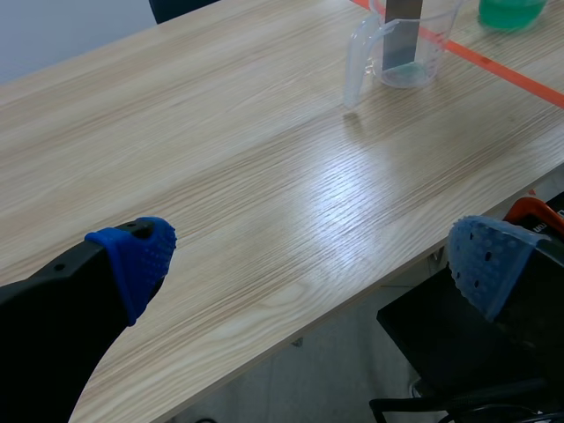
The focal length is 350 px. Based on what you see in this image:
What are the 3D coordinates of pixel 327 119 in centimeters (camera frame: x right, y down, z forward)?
(4.8, -11.3, 39.5)

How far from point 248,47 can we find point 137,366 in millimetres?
451

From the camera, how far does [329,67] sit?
17.94 inches

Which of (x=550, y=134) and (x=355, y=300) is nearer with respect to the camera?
(x=355, y=300)

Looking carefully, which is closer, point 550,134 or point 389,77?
point 550,134

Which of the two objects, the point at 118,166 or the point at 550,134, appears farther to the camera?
the point at 118,166

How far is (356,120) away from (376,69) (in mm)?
76

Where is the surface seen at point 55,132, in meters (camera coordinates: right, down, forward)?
(-0.301, -0.113, 0.451)

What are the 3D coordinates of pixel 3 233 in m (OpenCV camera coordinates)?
(-0.293, 0.016, 0.356)

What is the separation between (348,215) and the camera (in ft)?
1.031

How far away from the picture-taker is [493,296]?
0.093 m

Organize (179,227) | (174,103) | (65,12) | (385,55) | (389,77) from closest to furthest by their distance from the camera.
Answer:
(179,227) → (385,55) → (389,77) → (174,103) → (65,12)

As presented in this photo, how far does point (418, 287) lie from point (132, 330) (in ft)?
1.312

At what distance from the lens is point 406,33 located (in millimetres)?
347

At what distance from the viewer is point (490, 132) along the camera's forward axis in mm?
350

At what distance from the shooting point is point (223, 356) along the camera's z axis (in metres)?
0.256

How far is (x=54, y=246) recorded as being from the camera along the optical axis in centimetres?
33.8

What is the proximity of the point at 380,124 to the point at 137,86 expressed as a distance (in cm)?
34.6

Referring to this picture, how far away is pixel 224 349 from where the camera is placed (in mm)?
259

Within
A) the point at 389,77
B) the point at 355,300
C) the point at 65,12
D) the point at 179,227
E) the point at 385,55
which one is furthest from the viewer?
the point at 65,12

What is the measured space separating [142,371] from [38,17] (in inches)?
29.60

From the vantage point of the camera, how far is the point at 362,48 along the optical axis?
354 millimetres

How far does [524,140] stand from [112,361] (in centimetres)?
42.0
